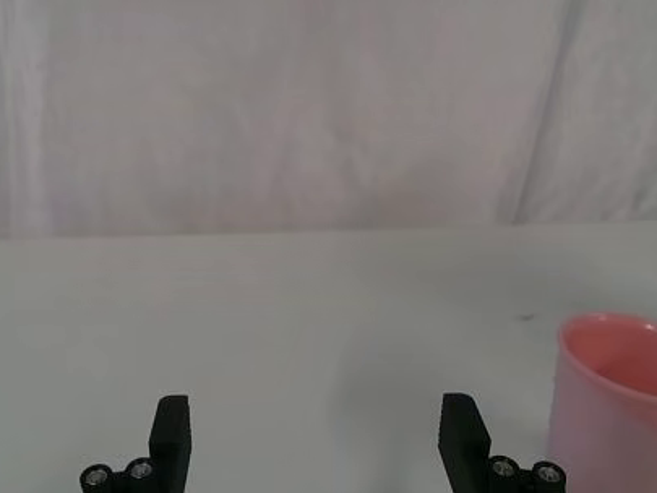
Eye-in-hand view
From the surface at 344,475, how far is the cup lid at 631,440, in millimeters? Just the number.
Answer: 136
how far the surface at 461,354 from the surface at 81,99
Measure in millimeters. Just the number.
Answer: 375
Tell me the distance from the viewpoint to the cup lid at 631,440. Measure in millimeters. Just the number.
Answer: 284
